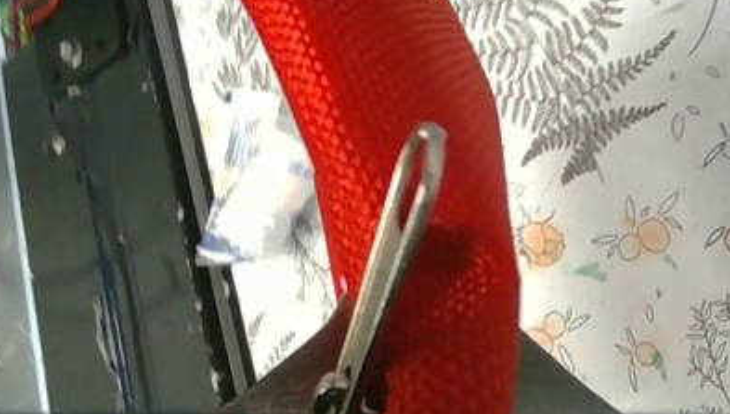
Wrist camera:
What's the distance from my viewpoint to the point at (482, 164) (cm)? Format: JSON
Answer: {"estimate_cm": 9.1}
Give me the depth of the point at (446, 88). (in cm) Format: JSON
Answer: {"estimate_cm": 9.3}
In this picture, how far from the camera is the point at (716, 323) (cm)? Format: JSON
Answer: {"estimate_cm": 27.5}
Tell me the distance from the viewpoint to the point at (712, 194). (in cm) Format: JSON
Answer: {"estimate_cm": 28.0}
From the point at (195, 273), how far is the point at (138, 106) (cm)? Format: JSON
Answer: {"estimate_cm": 10.4}
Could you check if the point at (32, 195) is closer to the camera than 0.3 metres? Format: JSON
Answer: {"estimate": false}
